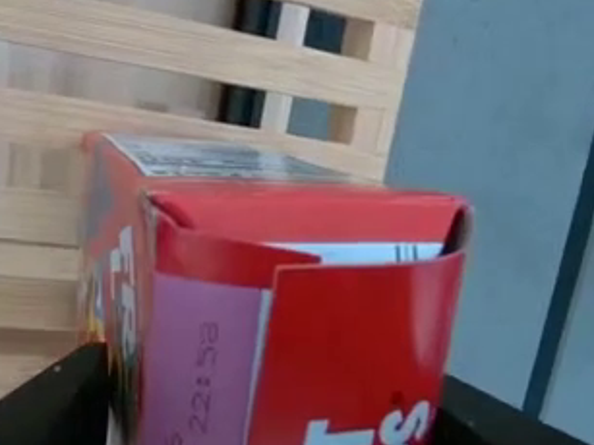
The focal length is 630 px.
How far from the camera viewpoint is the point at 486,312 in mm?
1371

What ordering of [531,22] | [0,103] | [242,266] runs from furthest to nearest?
[531,22] > [0,103] > [242,266]

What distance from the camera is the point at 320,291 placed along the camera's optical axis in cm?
7.3

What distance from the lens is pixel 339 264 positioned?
74 millimetres

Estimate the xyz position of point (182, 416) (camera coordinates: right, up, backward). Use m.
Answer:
(-0.014, -0.024, -0.074)

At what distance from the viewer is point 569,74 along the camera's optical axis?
4.499ft

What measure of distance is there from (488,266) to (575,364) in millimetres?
370

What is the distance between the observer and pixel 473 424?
0.077 m

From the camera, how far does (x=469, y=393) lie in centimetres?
8.7

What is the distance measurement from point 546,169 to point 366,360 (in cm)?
140.0

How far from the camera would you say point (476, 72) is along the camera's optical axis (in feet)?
4.132

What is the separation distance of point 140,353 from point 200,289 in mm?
14

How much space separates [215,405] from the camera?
7.3 centimetres

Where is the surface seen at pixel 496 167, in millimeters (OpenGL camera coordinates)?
(378, 105, -1319)

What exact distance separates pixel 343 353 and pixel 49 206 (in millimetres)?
123

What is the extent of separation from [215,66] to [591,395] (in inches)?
63.46

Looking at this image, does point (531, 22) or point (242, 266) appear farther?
point (531, 22)

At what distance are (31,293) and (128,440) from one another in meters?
0.110

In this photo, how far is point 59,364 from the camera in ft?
0.291

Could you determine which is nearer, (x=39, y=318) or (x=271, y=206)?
(x=271, y=206)

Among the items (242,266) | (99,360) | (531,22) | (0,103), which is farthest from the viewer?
(531,22)

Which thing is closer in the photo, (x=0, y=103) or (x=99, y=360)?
(x=99, y=360)

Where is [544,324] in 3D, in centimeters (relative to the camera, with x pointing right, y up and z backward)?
(52.3, -22.3, -145.4)
